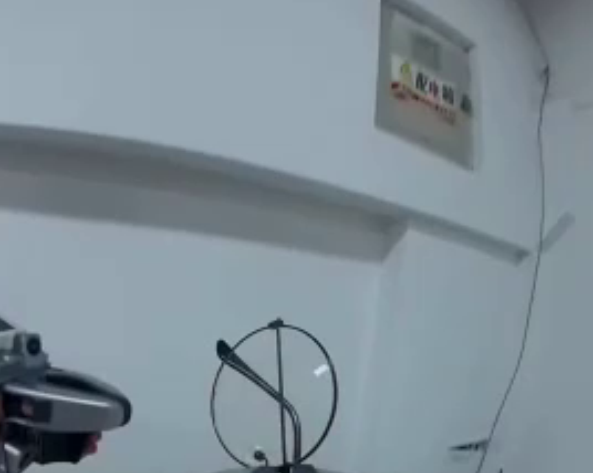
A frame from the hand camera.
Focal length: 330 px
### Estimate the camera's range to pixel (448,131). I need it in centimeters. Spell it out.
One hundred thirteen centimetres.

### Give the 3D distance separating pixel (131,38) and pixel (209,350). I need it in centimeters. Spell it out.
Eighty centimetres.

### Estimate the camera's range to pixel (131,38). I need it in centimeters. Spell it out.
Seventy centimetres.

